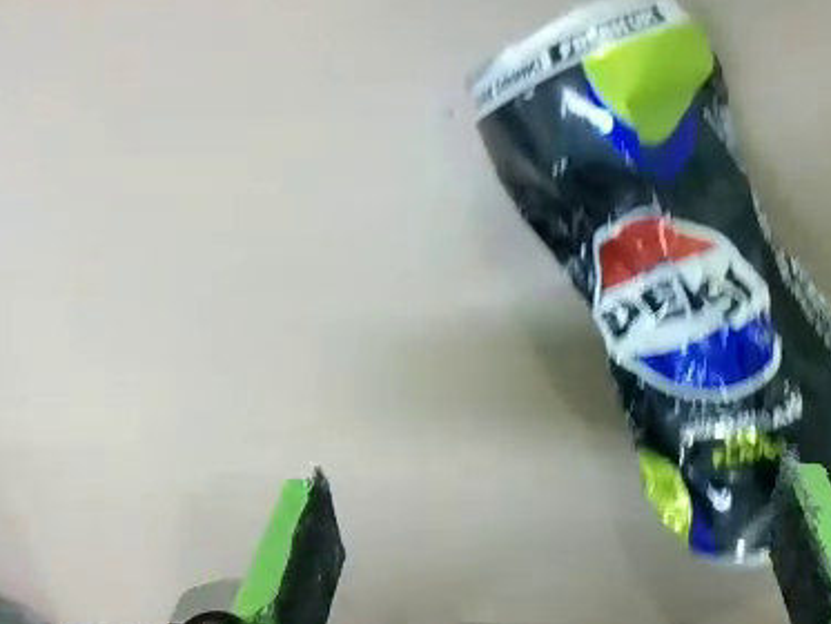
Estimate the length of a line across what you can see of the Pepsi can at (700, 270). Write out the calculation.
Actual size ~ 4.6 cm
Edges: (592, 320), (772, 237)
Size in the image = sqrt((772 - 592)**2 + (320 - 237)**2) = 198 px
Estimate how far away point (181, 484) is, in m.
0.259
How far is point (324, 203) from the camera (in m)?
0.230
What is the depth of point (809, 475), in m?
0.128
